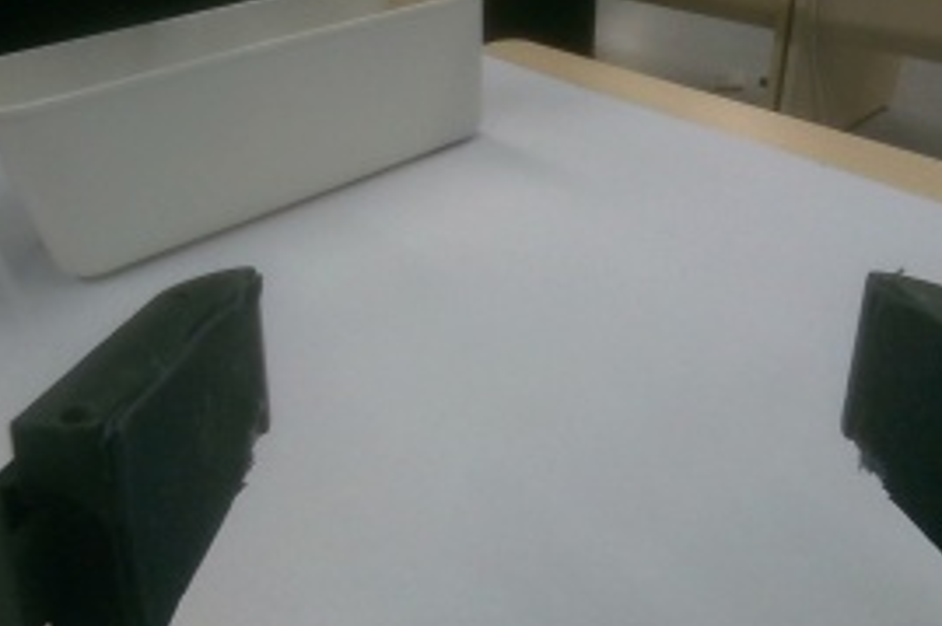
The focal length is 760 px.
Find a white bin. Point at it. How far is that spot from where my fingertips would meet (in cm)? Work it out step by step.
Where the fingertips would meet: at (545, 304), depth ≈ 11.2 cm
White bin: at (169, 127), depth ≈ 36.9 cm
Forward = object depth − fingertip depth = 36.9 − 11.2 = 25.7 cm
Right of the fingertips ≈ -16.2 cm
Down from the fingertips ≈ -7.1 cm
Distance = √(forward² + right² + down²) = √(25.7² + (-16.2)² + (-7.1)²) = 31.2 cm
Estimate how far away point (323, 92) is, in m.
0.41
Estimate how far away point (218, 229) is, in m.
0.41
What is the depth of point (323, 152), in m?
0.43
